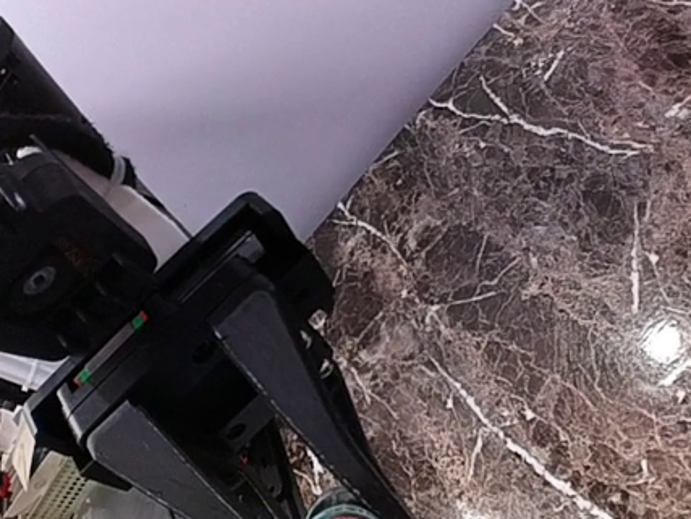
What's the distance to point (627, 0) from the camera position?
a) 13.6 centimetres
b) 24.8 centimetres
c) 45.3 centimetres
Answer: c)
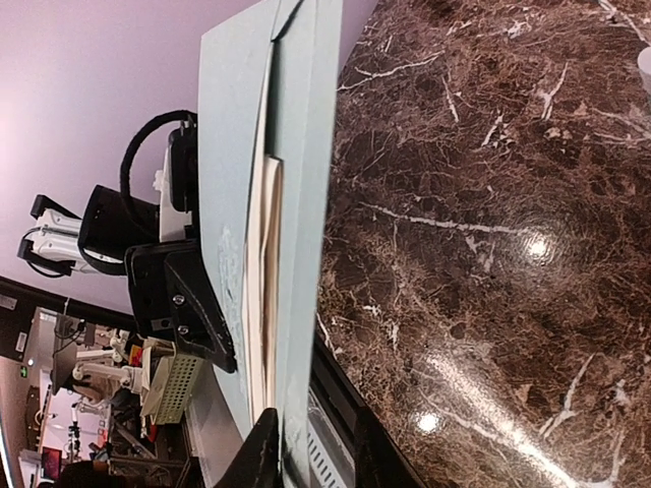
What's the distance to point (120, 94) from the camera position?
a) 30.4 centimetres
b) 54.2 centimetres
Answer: b)
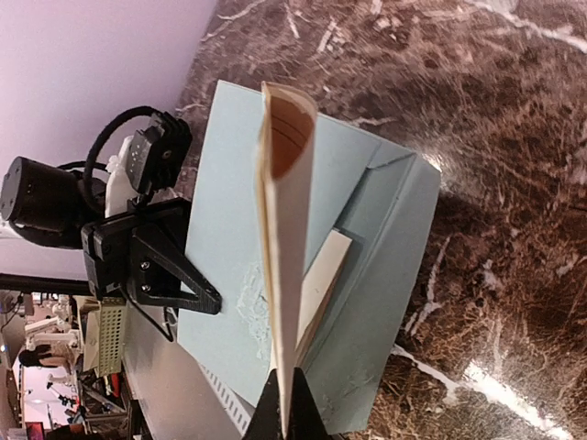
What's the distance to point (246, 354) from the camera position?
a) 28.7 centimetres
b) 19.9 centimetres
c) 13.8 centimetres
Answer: b)
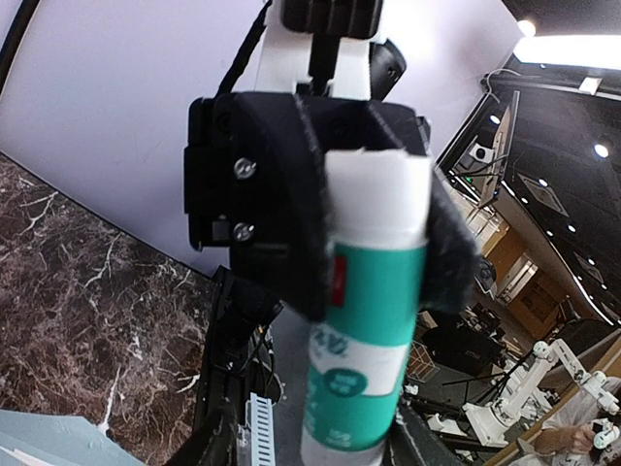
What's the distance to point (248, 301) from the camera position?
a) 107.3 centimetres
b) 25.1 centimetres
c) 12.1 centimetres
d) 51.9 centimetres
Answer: d)
